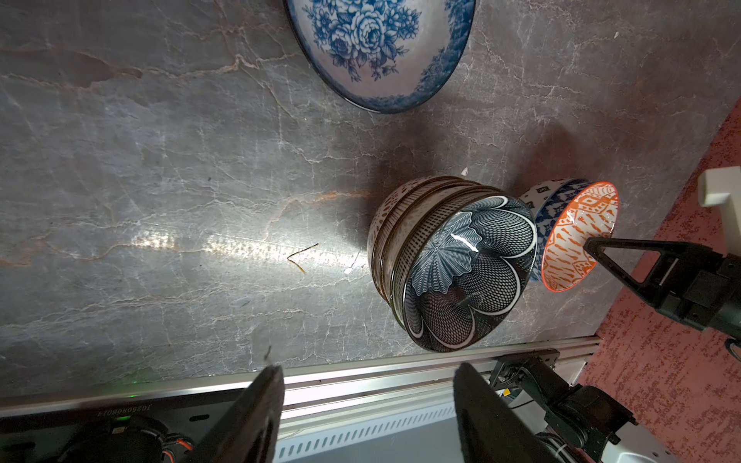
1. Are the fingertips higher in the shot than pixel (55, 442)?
yes
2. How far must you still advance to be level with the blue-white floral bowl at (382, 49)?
~16.4 cm
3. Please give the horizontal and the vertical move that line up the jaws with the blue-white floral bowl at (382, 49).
1.1 cm to the right, then 11.2 cm up
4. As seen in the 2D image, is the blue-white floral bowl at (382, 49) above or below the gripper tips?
above
